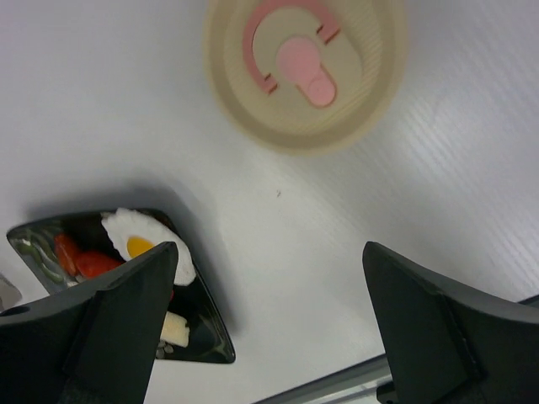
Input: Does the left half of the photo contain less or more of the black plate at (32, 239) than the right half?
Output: More.
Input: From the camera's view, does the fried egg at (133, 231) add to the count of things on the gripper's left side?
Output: Yes.
